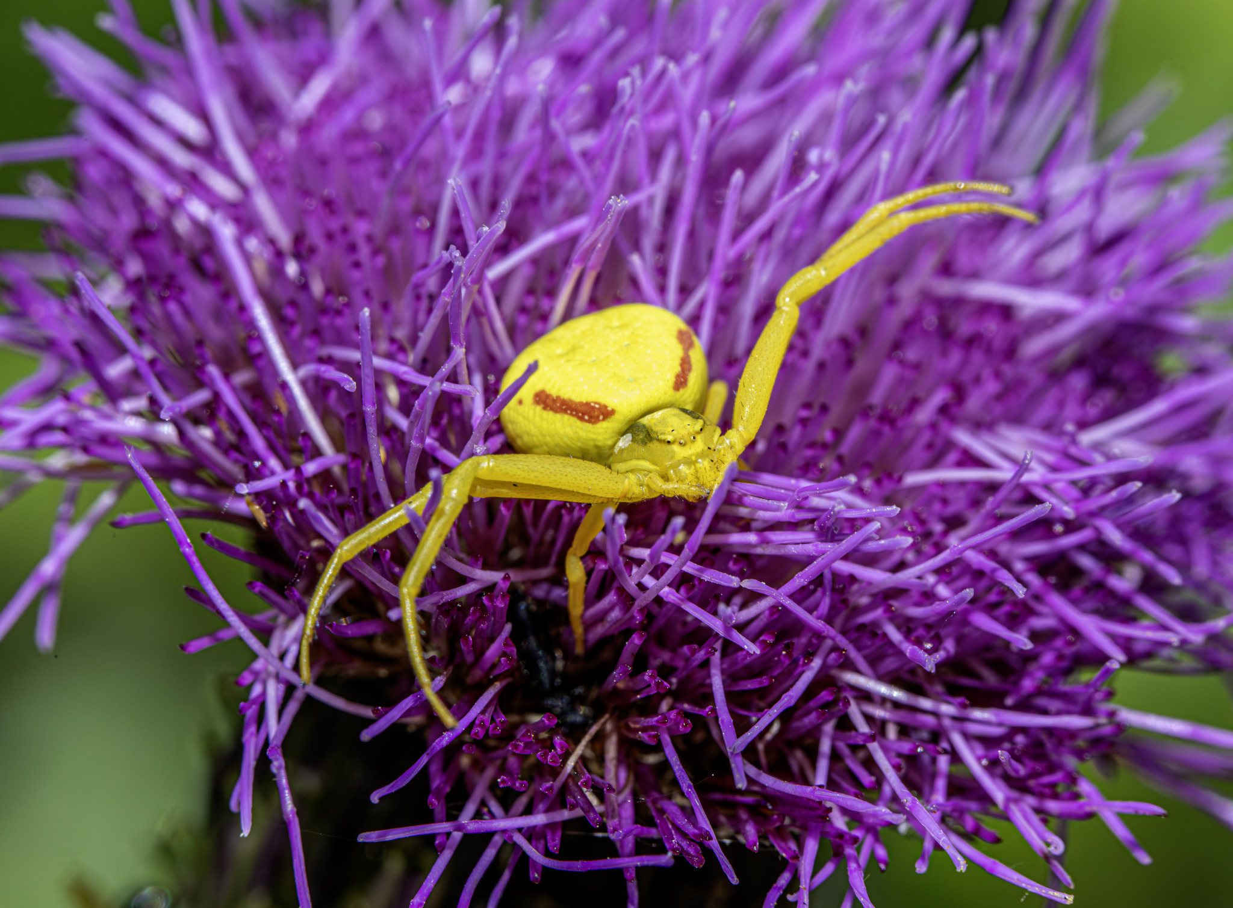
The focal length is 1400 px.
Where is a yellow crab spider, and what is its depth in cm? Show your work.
Position in the image: (625, 419)
Endpoints: (300, 645), (985, 183)
Apparent span = √((985 - 300)² + (645 - 183)²) = 826 px
Physical span ≈ 2.4 cm
Depth = focal length × physical span / apparent span = 1400 × 2.4 / 826 = 4.1 cm
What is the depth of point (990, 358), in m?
0.051
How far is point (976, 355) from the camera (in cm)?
5.0
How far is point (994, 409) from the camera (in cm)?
5.0
